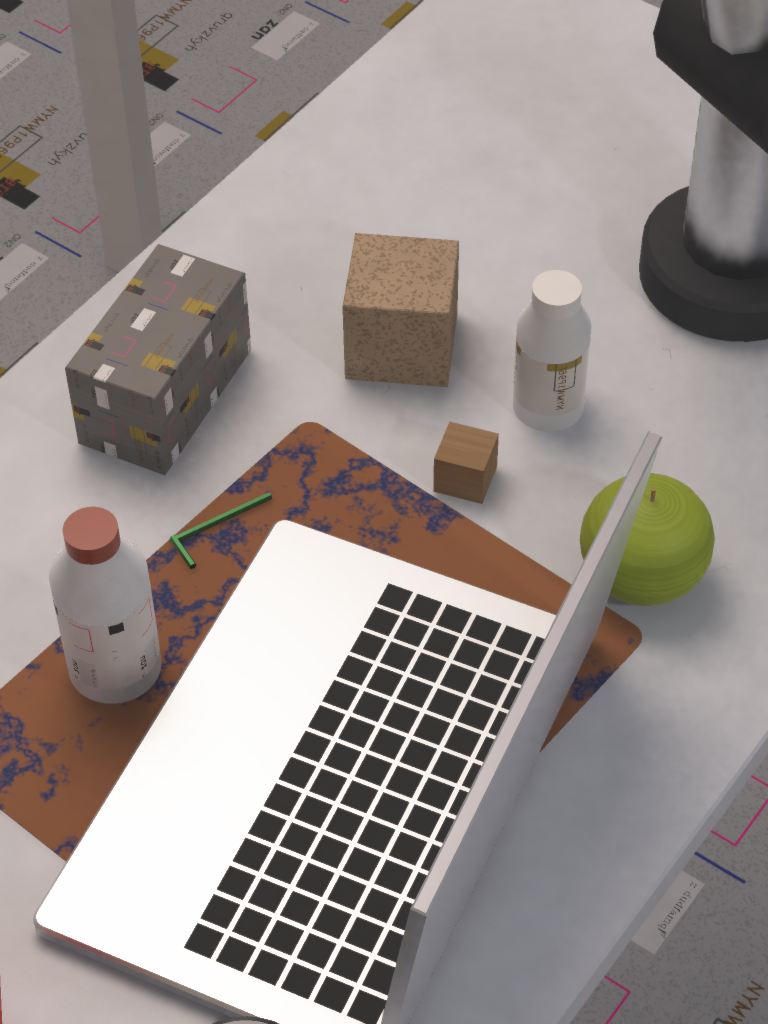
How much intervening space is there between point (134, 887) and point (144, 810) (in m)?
0.048

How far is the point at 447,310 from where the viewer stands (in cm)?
138.4

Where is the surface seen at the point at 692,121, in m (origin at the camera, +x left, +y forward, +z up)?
(-0.222, 1.595, 0.281)

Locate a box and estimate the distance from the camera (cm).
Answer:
(159, 358), 135.6 cm

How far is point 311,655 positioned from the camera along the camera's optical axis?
1.290 metres

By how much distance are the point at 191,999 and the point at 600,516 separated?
36.2 cm

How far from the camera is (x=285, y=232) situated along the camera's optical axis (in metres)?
1.527

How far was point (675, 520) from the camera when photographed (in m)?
1.276

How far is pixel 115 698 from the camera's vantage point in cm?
128.0

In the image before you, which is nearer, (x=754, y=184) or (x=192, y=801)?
(x=192, y=801)

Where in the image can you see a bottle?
[552,354]

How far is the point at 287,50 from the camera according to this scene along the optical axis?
3099 mm

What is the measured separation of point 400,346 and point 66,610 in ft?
1.013

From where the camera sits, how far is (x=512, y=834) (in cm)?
122.9

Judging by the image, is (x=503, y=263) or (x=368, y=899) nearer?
(x=368, y=899)

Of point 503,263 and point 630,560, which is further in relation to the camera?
point 503,263

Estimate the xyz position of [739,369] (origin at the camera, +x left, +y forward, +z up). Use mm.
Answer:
(-231, 1444, 93)

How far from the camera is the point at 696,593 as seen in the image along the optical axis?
4.368 feet

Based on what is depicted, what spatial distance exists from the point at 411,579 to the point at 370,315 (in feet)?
0.587
